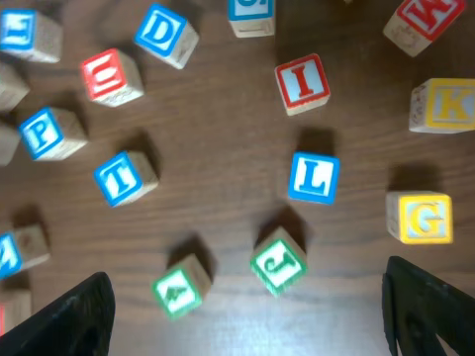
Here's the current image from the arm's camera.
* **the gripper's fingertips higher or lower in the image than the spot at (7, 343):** Higher.
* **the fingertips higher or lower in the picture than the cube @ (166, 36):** Lower.
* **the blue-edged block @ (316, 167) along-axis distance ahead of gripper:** 12.2 centimetres.
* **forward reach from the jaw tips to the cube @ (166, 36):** 17.3 centimetres.
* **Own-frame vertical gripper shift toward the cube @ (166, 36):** Up.
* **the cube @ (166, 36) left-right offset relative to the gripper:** 5.2 centimetres left.
